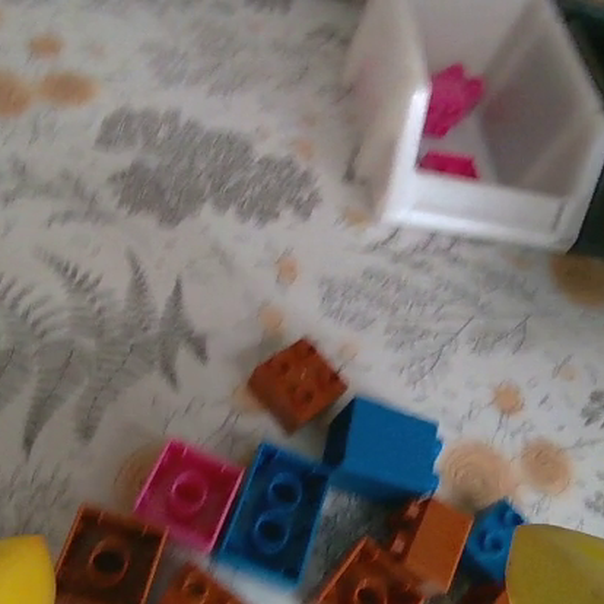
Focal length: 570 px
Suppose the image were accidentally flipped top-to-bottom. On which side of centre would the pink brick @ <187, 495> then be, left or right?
Left

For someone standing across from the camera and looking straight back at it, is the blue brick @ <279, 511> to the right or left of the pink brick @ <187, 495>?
Left

